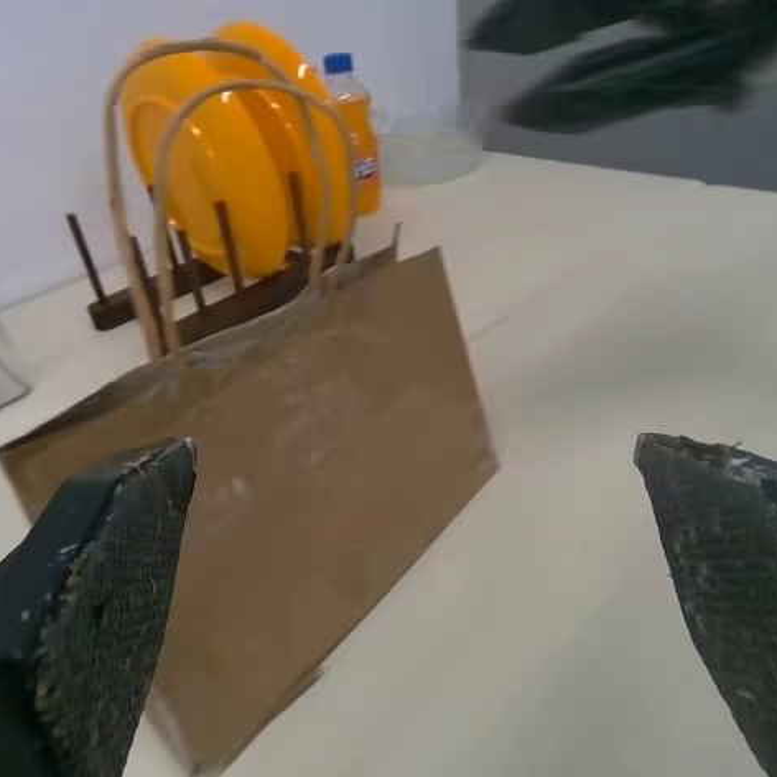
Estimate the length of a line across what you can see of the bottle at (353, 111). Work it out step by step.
Real size ≈ 14.9 cm
Opposite edges: (338, 53), (378, 205)
Size in the image = sqrt((378 - 338)^2 + (205 - 53)^2) = 157 px
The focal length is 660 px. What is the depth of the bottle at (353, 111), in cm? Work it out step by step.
Distance from the camera = focal length * real size / size in the image = 660 * 14.9 / 157 = 62.6 cm
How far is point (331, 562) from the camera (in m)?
0.27
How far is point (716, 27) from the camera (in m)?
0.21
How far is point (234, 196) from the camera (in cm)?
46.5
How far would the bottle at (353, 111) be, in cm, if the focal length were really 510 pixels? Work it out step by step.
Distance from the camera = focal length * real size / size in the image = 510 * 14.9 / 157 = 48.4 cm
